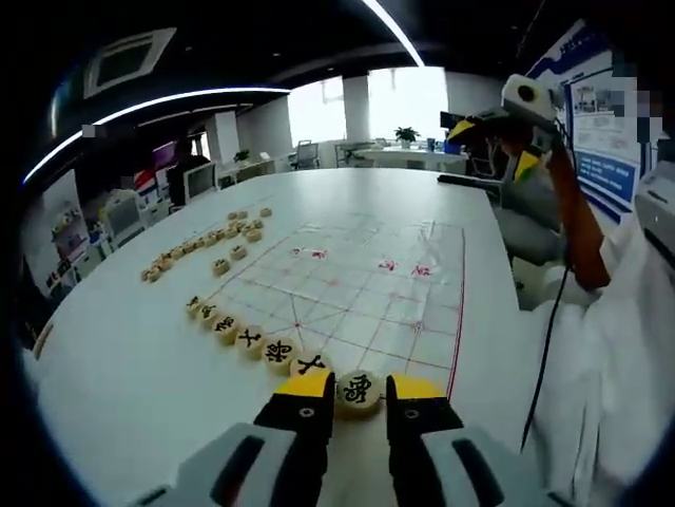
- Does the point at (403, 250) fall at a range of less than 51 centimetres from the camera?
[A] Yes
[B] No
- [A]
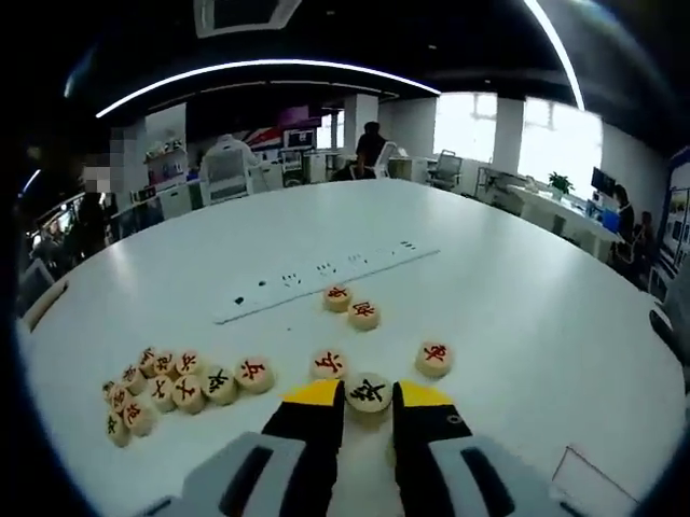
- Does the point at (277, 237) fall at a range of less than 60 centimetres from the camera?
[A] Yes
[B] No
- [A]
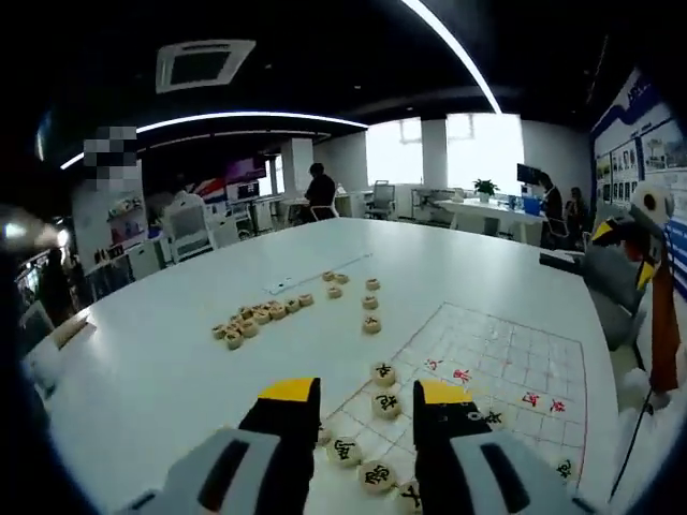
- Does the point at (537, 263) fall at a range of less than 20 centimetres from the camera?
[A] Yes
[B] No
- [B]
